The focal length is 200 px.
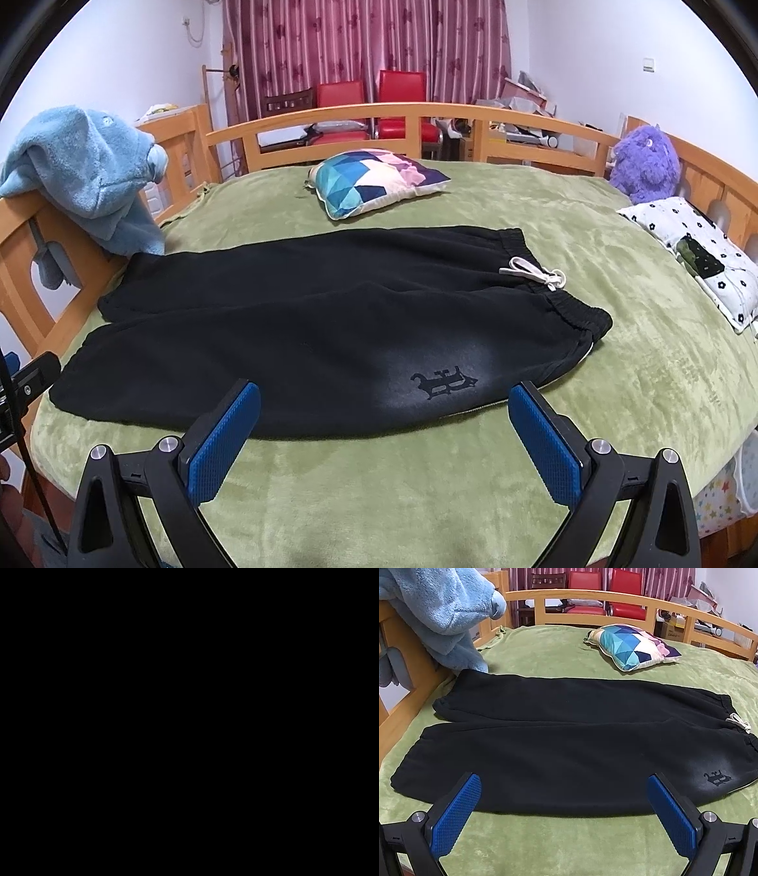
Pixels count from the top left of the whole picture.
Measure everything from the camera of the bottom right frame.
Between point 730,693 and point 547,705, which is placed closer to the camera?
point 547,705

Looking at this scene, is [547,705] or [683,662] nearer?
[547,705]

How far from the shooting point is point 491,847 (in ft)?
0.80

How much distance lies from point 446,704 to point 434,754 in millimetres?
182

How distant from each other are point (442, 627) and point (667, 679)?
29.58 inches

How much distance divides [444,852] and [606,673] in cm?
69.6

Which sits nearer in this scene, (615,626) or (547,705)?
(547,705)

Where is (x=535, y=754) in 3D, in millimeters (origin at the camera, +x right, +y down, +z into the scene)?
(-65, 63, 385)

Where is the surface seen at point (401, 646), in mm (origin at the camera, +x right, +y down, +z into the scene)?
(-483, -216, 398)

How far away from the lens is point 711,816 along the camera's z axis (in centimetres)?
6.6

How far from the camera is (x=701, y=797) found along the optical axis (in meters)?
0.30

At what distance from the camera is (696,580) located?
5.605ft

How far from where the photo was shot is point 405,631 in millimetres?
390

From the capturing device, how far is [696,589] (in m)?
1.60

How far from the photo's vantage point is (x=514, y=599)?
3.259ft

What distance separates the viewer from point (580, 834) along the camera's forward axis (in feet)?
0.90

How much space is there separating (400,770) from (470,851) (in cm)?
23.4
